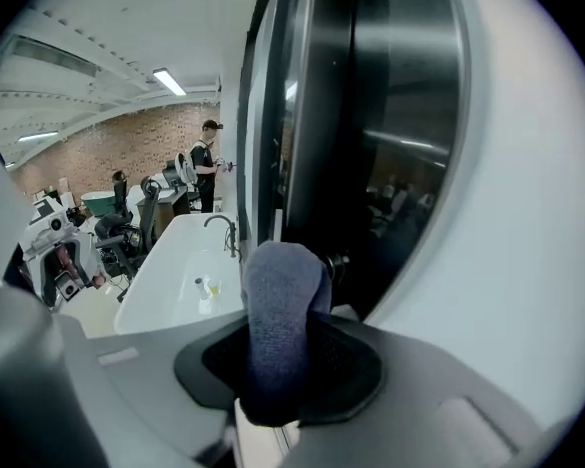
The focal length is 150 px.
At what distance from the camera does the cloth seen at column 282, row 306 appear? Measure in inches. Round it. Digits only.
3

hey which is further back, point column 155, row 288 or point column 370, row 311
point column 155, row 288

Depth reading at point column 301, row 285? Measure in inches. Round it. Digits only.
3

